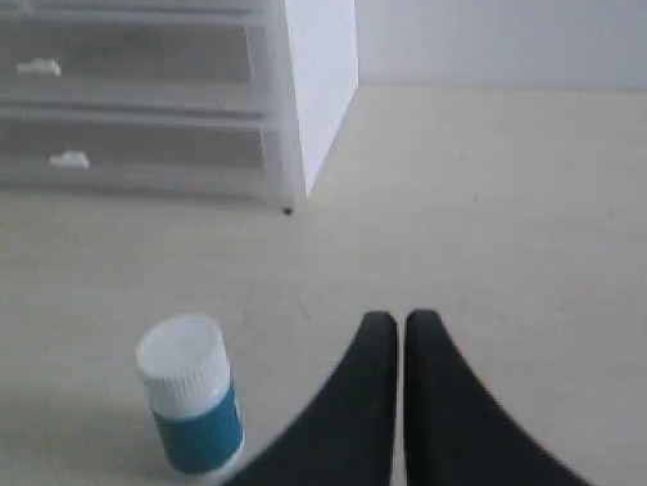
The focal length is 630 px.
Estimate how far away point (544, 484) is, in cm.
6.5
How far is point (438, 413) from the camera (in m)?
0.081
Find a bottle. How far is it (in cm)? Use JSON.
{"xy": [193, 395], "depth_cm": 27.3}
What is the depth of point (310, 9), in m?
0.479
